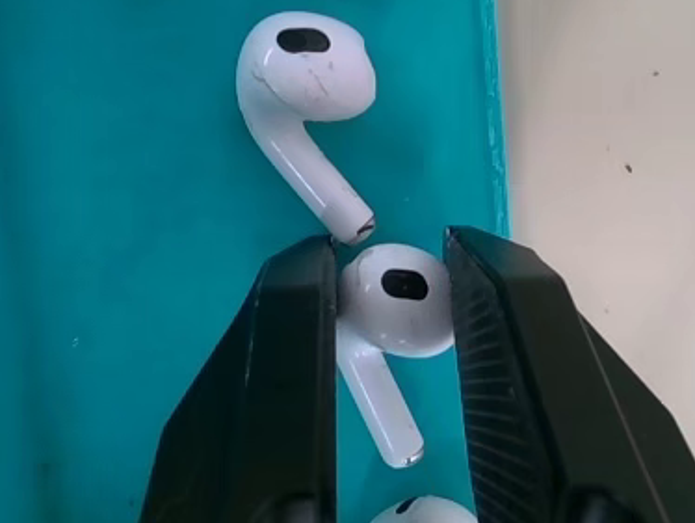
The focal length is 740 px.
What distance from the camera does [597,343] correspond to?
7.4 cm

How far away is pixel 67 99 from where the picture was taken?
107mm

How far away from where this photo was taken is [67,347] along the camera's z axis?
0.113 m

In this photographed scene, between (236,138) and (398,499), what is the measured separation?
63 millimetres

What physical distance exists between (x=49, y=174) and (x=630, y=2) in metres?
0.106

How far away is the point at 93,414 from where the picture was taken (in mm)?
115

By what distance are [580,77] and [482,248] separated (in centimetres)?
6.3

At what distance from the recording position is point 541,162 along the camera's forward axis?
0.134 meters

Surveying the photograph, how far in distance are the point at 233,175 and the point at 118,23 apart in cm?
2.9

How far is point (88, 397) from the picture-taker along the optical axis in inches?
4.52

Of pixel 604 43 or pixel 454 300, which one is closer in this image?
pixel 454 300

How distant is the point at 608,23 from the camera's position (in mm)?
132

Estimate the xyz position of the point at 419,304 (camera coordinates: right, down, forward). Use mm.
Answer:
(10, 6, 99)

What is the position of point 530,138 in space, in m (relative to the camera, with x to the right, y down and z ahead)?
(0.034, -0.023, 0.133)

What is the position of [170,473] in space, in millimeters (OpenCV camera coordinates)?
(-15, 18, 64)

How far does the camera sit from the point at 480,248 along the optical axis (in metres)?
0.086

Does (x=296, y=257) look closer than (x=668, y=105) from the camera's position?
Yes

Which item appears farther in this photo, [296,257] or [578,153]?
[578,153]

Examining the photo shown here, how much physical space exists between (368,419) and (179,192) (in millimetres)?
44

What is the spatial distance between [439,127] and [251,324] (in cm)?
5.6

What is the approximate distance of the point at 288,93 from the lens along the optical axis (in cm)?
10.0
